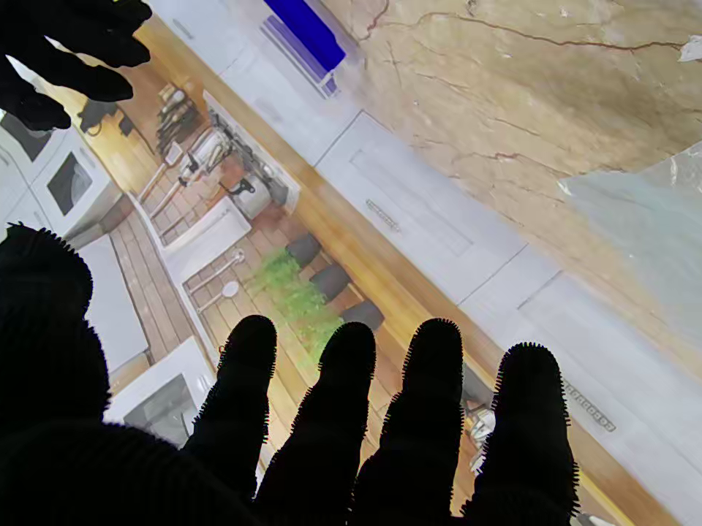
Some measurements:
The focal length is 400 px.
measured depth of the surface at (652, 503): 0.425 m
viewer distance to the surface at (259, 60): 0.827 m
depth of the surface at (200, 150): 0.806 m
